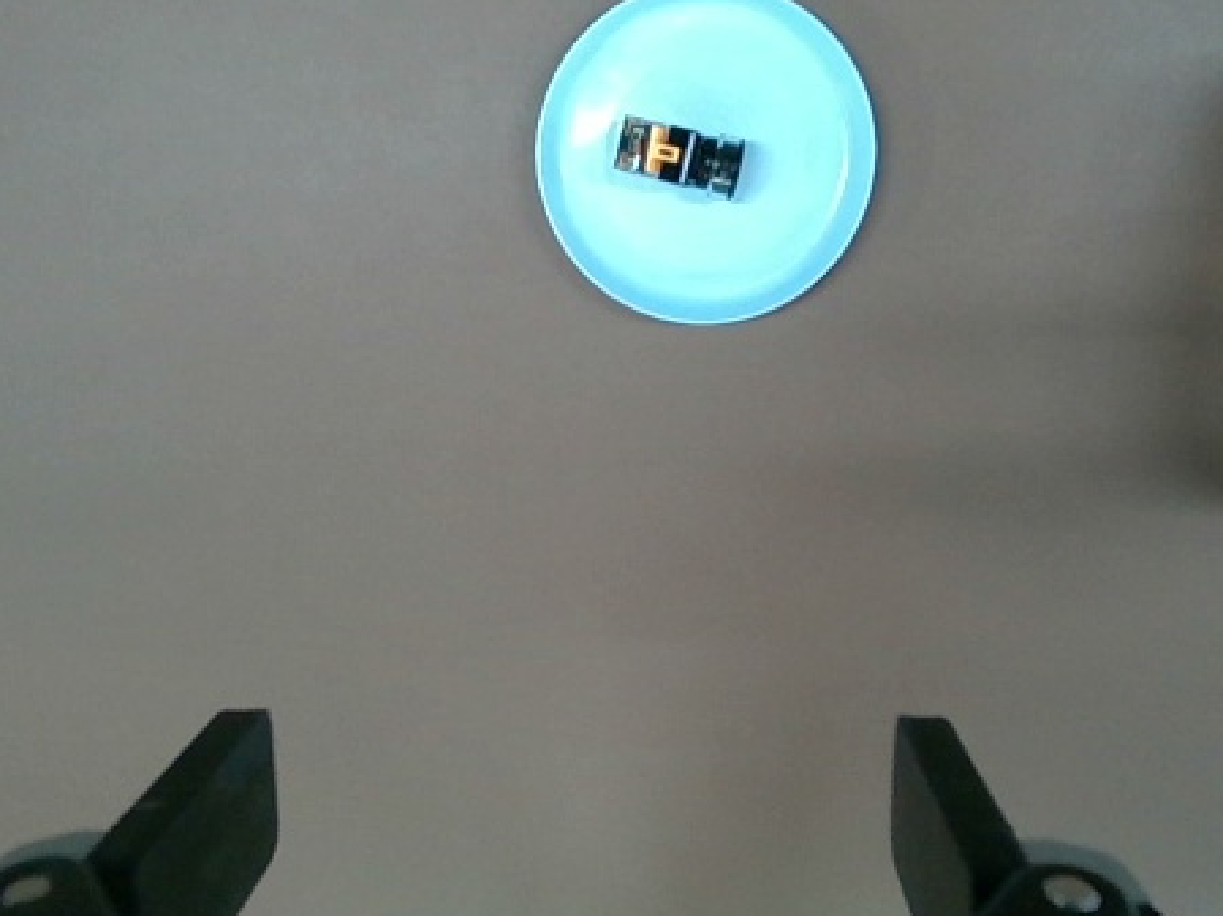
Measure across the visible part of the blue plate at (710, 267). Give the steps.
Real size: about 18.7 cm
Edge pixels: (534, 152), (876, 152)
Apparent size = 876 - 534 = 342 px
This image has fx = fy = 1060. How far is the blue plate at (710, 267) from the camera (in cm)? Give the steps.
Distance from the camera = focal length * real size / apparent size = 1060 * 18.7 / 342 = 58.0 cm
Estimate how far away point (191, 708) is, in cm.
67.7
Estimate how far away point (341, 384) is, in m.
0.632
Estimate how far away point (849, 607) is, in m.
0.634
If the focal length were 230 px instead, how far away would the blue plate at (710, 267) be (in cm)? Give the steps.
Distance from the camera = focal length * real size / apparent size = 230 * 18.7 / 342 = 12.6 cm
